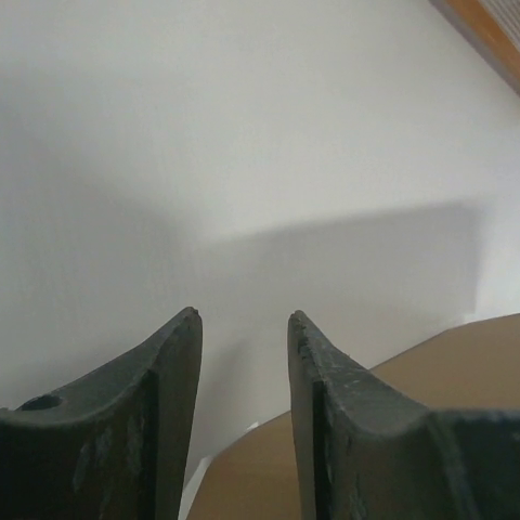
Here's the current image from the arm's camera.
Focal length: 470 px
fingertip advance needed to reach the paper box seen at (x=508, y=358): 24 millimeters
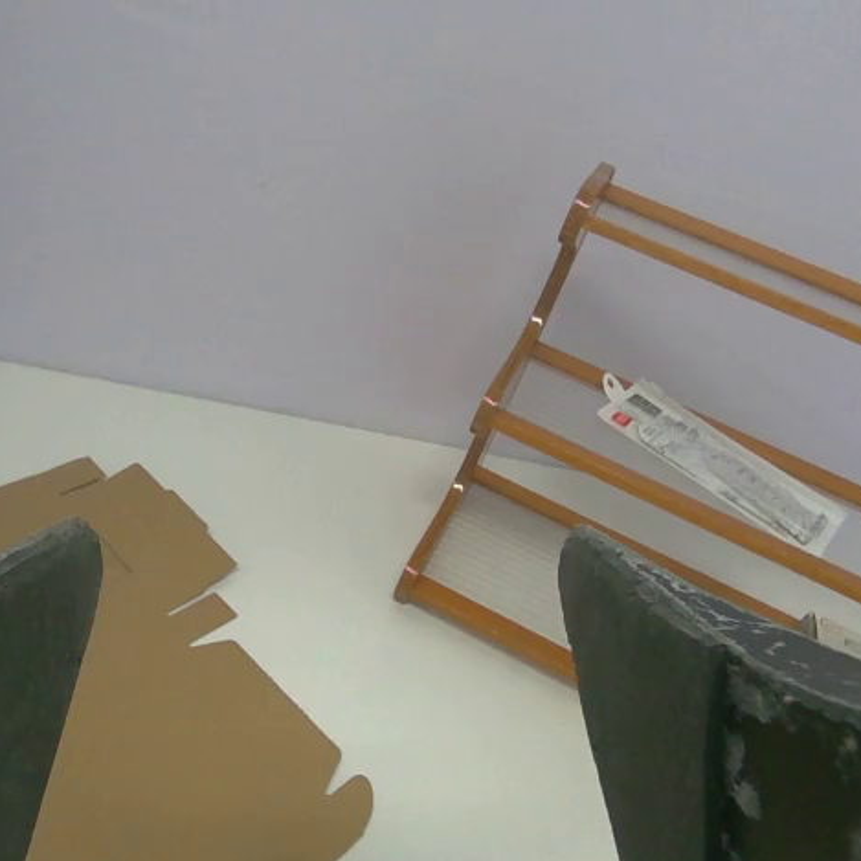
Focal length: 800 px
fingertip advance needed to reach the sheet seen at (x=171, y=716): 92 millimeters
